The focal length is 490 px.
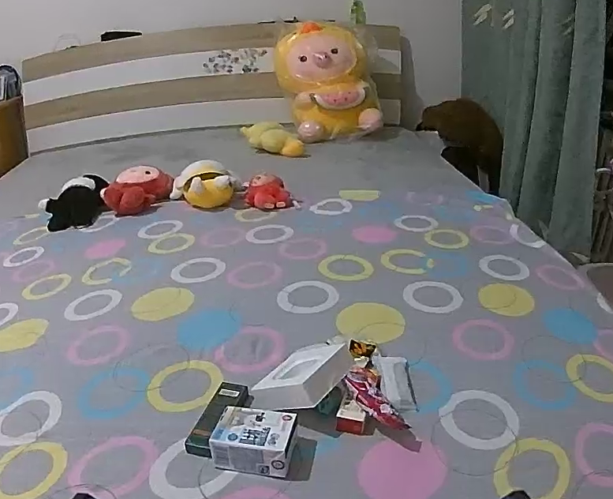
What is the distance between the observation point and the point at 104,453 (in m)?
0.499

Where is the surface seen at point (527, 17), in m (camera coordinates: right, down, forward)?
(0.703, -0.800, 1.351)

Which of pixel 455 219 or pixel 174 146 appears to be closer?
pixel 455 219

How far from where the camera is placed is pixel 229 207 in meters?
1.249

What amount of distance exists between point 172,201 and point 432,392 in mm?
949

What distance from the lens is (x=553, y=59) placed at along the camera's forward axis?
1243 mm

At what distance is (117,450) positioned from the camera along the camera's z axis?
50.5 cm

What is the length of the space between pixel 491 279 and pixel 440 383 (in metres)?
0.344

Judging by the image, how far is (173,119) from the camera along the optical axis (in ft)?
7.007

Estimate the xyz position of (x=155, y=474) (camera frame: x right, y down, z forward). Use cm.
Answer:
(-16.8, 24.2, 47.3)

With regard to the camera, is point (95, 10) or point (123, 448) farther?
point (95, 10)

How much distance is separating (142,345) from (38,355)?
7.09 inches

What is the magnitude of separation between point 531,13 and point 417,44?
865 millimetres

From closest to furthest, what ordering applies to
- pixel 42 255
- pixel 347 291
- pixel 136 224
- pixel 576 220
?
pixel 347 291
pixel 42 255
pixel 136 224
pixel 576 220

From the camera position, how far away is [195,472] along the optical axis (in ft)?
1.566

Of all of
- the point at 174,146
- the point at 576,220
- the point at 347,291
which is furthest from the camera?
the point at 174,146

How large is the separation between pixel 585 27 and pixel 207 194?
3.746 ft

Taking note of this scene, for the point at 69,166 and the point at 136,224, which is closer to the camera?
the point at 136,224

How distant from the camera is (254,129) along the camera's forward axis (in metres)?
1.780

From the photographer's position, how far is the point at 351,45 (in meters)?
1.857

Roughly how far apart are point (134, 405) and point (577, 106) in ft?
4.327

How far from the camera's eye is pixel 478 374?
635 mm

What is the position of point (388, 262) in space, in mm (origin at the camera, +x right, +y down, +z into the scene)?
(162, 23, 953)
